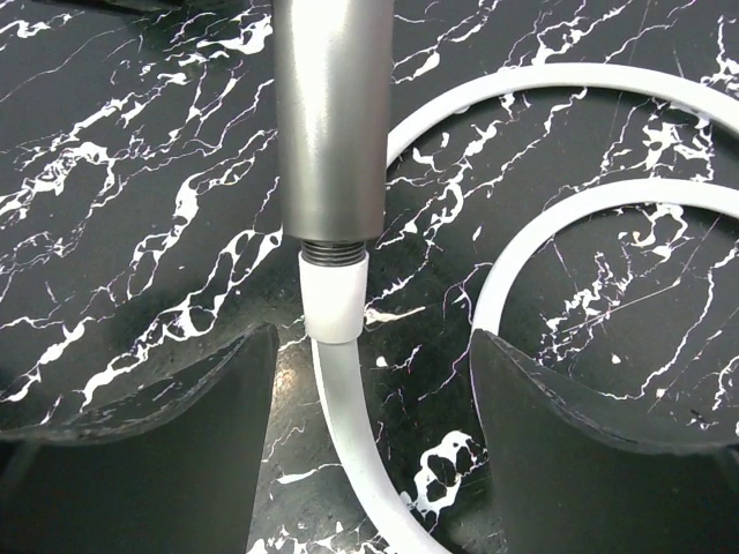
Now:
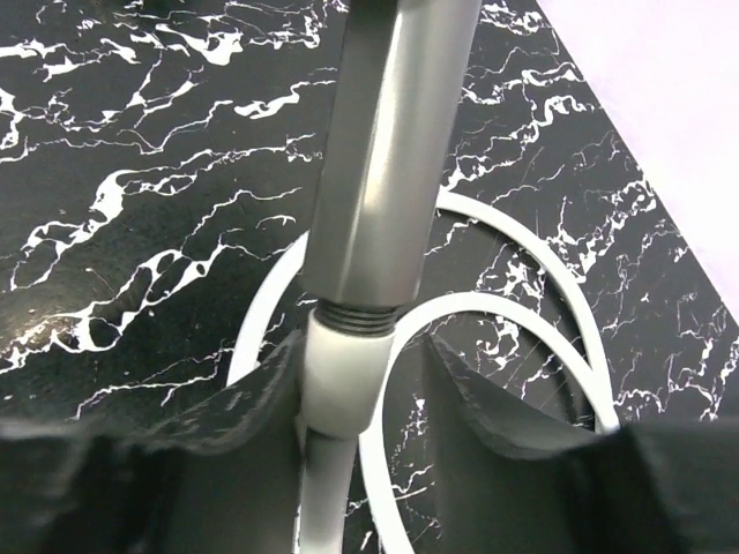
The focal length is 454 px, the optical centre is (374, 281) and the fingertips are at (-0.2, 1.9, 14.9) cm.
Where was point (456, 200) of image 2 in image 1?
[551, 71]
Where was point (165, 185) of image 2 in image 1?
[229, 175]
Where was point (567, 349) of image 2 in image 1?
out of view
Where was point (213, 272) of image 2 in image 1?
[285, 241]
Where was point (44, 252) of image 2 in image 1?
[146, 262]
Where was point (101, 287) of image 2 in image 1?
[193, 280]
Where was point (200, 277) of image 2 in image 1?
[275, 248]
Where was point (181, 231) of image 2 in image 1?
[251, 211]
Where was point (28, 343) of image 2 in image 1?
[147, 339]
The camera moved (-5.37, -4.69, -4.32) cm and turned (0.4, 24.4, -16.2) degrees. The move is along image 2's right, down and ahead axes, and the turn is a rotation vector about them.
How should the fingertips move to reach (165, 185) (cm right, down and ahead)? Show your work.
Match in image 1: (229, 175)
Lens distortion: small
Corrected for the turn = (229, 175) rotated by (-0.4, -24.4, 16.2) degrees = (18, 74)
Parallax in x = 18 - 165 = -147 px
Pixels from centre = 18 - 374 = -356 px
Depth = (focal length · move right - pixels from centre · move ahead) / parallax = (454 · (-5.37) - (-356) · (-4.32)) / (-147) = (-2437.98 - 1537.92) / (-147) = -3975.9 / (-147) = 27.0 cm
Right of the camera = (x - centre x) · depth / focal length = (165 - 374) · 27.0 / 454 = -12.4 cm
Down from the camera = (y - centre y) · depth / focal length = (185 - 281) · 27.0 / 454 = -5.7 cm
Offset = (right, down, depth) - fingertips = (-12.4, -5.7, 27.0) - (-0.2, 1.9, 14.9) = (-12.2, -7.6, 12.1) cm
Between the fingers? no
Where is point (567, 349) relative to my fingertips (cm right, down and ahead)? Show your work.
Match in image 1: out of view, so can't triangulate
Depth by eye ≈ 36.4 cm
Right of the camera = (x - centre x) · depth / focal length = (567 - 374) · 36.4 / 454 = 15.5 cm
Down from the camera = (y - centre y) · depth / focal length = (349 - 281) · 36.4 / 454 = 5.5 cm
Offset = (right, down, depth) - fingertips = (15.5, 5.5, 36.4) - (-0.2, 1.9, 14.9) = (15.7, 3.6, 21.5) cm
Between the fingers? no
